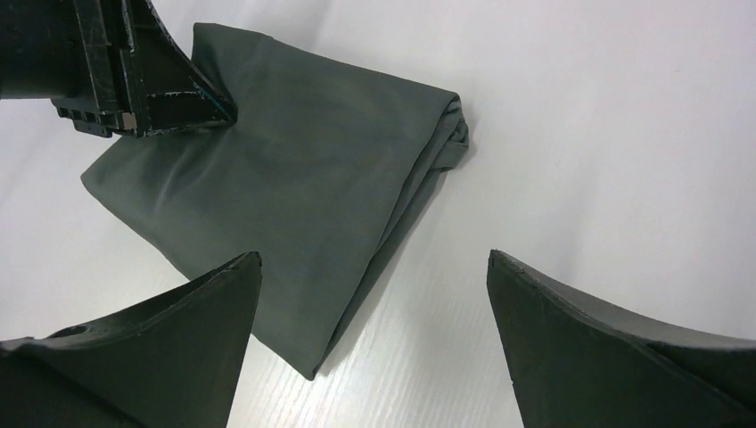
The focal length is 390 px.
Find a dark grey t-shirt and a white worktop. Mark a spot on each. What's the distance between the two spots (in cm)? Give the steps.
Dark grey t-shirt: pixel (295, 187), depth ≈ 26.1 cm
White worktop: pixel (606, 134), depth ≈ 23.1 cm
Offset in the image plane ≈ 19.6 cm
Depth offset = 26.1 − 23.1 = 3.0 cm
Distance = √(offset in the image plane² + depth offset²) = √(19.6² + 3.0²) = 19.8 cm
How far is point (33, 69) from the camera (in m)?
0.193
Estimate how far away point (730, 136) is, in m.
0.213
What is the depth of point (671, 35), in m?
0.236
